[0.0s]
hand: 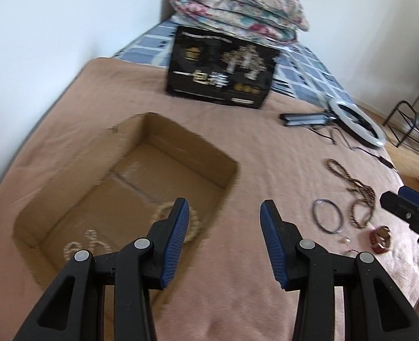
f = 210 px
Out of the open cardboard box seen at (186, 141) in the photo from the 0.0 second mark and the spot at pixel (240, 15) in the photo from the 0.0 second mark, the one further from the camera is the spot at pixel (240, 15) in the photo from the 0.0 second mark.
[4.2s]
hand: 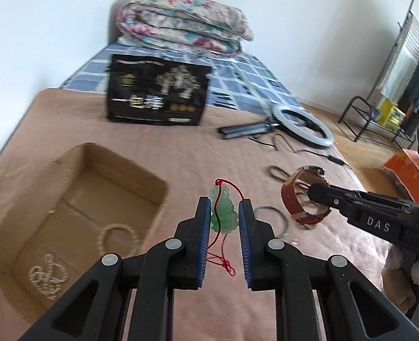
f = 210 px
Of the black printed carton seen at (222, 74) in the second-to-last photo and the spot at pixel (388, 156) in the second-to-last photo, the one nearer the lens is the black printed carton seen at (222, 74) in the second-to-last photo.
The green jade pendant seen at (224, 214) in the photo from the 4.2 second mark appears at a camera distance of 122 millimeters.
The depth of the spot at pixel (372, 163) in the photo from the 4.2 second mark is 1420 millimeters.
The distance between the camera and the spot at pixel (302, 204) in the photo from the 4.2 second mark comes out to 184 millimeters.
